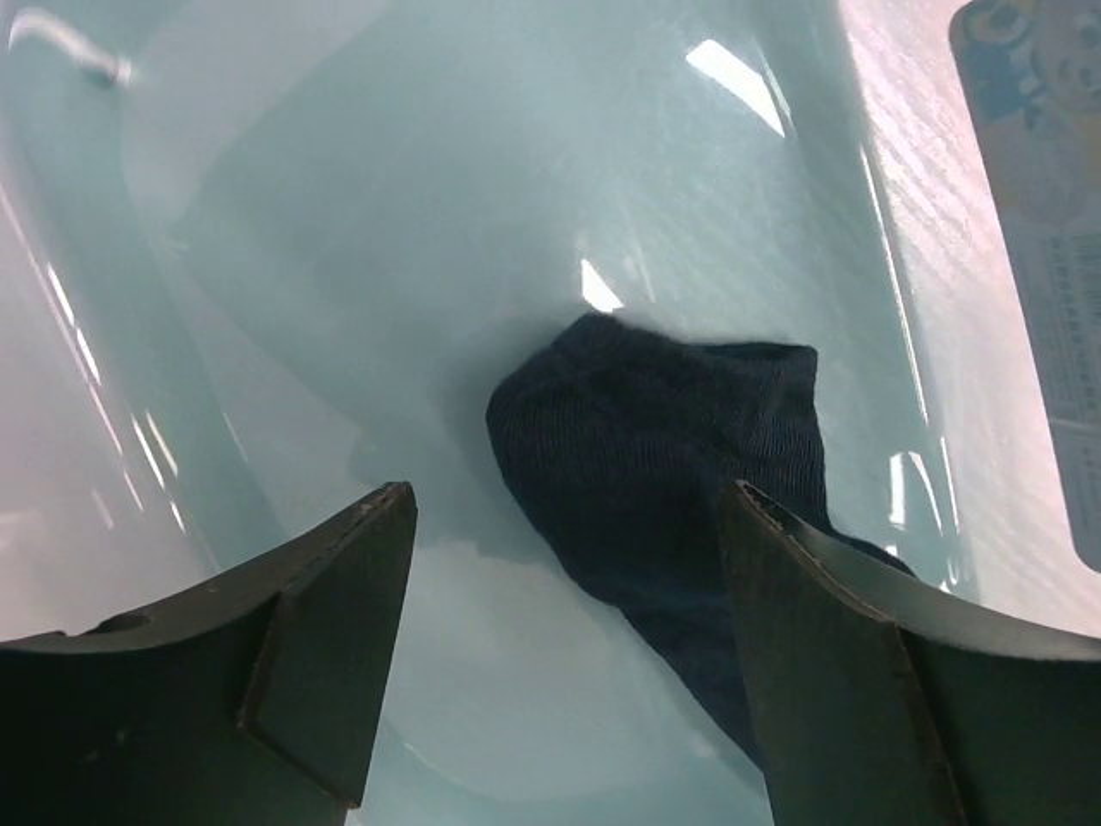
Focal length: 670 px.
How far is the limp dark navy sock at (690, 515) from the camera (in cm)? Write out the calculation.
True size: about 7.2 cm
Opposite edges: (605, 601), (814, 394)
Apparent size = sqrt((814 - 605)^2 + (601 - 394)^2) = 294 px
Depth = focal length * true size / apparent size = 670 * 7.2 / 294 = 16.4 cm
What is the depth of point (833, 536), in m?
0.17
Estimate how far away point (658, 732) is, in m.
0.19
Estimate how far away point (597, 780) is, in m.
0.19
